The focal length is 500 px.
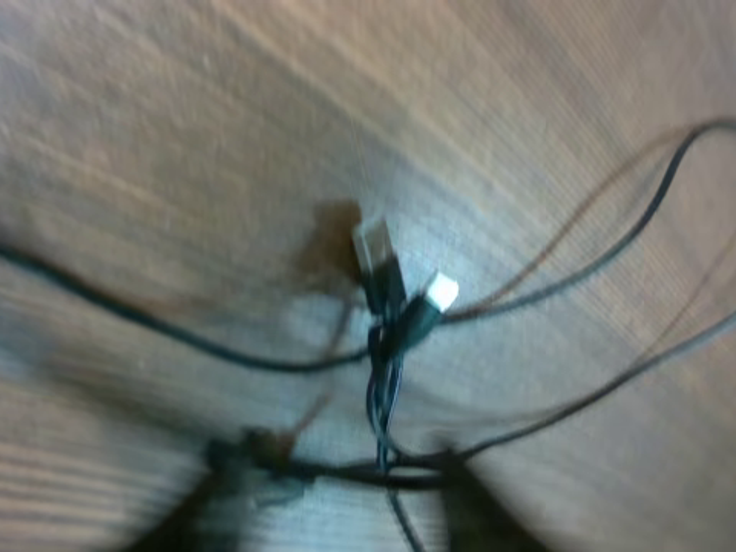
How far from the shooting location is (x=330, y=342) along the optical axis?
0.546ft

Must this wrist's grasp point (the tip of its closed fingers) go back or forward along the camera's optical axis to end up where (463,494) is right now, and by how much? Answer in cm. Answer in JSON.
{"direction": "back", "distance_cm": 2.8}

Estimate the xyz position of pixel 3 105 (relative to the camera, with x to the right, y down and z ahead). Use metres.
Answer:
(-0.076, -0.035, 0.100)

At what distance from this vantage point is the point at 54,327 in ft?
0.398

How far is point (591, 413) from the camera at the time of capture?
27.7 cm

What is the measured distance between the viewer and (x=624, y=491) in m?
0.345

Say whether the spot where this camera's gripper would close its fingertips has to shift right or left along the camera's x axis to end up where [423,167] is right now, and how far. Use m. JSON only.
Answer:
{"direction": "right", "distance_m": 0.022}

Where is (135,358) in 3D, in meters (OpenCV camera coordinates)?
(-0.064, 0.023, 0.135)

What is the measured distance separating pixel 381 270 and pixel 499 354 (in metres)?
0.085

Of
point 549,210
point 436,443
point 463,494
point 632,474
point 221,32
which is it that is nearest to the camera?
point 463,494

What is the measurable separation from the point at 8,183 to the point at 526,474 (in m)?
0.263

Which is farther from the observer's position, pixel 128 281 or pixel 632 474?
pixel 632 474

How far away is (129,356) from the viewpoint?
0.134 meters

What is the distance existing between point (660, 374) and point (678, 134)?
152mm

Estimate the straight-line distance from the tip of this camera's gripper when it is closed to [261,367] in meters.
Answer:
0.068

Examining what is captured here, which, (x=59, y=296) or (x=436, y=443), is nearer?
(x=59, y=296)

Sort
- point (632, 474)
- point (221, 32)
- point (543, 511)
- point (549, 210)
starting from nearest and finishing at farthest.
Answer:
1. point (221, 32)
2. point (549, 210)
3. point (543, 511)
4. point (632, 474)

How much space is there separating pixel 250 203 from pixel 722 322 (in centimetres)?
31.6

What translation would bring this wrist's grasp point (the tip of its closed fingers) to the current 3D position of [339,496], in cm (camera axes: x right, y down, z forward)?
(-0.7, 5.5, 10.5)

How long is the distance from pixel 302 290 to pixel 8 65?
0.090 meters

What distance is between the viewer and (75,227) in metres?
0.115

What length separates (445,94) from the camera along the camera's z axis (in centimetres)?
15.2

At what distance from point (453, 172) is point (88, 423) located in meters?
0.133

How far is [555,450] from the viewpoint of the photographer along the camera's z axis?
27.4 centimetres

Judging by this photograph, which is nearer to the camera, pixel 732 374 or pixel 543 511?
pixel 543 511

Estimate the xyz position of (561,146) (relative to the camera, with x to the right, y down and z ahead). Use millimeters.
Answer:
(71, -48, 185)

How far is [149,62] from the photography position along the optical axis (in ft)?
0.360
